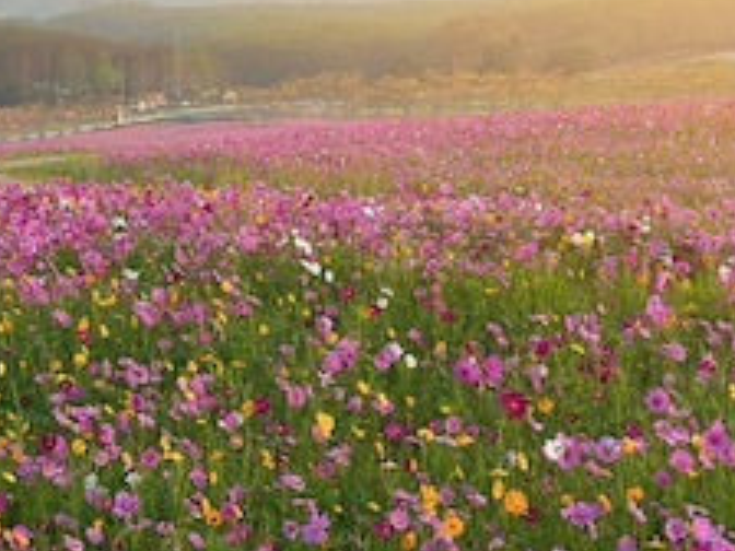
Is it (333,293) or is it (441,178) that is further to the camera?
(441,178)

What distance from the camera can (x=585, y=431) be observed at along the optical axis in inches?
307

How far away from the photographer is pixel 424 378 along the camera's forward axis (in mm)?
8748

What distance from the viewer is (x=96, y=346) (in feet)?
30.1

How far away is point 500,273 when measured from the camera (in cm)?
1067

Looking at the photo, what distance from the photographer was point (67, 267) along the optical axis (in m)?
11.0

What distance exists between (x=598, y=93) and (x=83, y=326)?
169ft

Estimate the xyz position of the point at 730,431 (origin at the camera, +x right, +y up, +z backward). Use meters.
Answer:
(2.00, -0.88, -7.54)

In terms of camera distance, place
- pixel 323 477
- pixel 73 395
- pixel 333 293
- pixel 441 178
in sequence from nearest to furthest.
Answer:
pixel 323 477 < pixel 73 395 < pixel 333 293 < pixel 441 178

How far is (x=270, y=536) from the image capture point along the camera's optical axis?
6.38 metres

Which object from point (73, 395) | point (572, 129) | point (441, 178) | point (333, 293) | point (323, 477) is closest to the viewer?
point (323, 477)

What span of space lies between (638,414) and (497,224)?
4659 mm

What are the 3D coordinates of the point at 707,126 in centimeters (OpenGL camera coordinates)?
(682, 303, -2770)

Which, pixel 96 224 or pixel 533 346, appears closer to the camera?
pixel 533 346

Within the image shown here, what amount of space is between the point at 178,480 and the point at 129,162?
22120 millimetres

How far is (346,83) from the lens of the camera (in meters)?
74.7

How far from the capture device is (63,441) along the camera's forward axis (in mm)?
7349

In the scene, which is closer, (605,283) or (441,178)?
(605,283)

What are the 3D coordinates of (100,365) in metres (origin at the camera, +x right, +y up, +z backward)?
(-1.84, -0.62, -8.63)

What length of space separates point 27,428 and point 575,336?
3.88 meters

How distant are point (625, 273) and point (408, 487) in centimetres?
460

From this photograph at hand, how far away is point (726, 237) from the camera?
12.2 m

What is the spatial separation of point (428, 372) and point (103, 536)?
3095 millimetres
